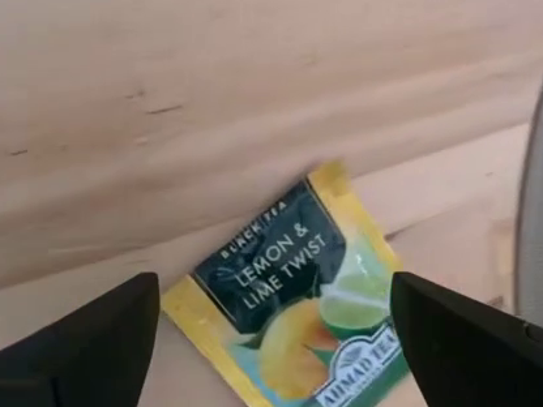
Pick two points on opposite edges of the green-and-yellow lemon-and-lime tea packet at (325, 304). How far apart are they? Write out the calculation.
True size: about 6.6 cm
Edge pixels: (231, 386), (390, 249)
Size in pixels = sqrt((390 - 231)^2 + (386 - 249)^2) = 210 px
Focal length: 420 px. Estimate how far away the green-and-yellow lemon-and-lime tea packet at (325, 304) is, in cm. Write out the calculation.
Distance = focal length * true size / size in pixels = 420 * 6.6 / 210 = 13.2 cm
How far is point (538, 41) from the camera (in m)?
0.148
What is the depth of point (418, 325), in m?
0.092
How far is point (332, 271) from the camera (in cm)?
12.9
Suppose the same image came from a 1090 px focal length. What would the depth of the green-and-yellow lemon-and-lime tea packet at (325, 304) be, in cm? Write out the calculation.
Distance = focal length * true size / size in pixels = 1090 * 6.6 / 210 = 34.3 cm
